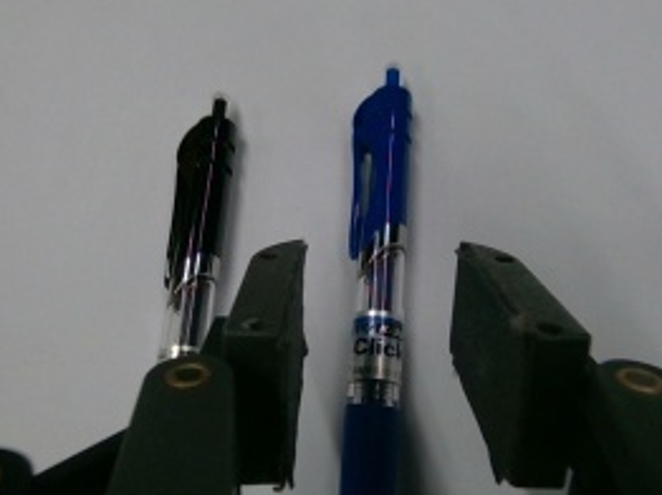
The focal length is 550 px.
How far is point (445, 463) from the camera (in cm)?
11.7
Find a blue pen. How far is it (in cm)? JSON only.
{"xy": [375, 231], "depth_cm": 13.4}
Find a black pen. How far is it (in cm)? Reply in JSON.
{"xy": [205, 150], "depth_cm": 15.0}
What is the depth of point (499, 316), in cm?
7.8
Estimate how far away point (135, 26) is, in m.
0.19
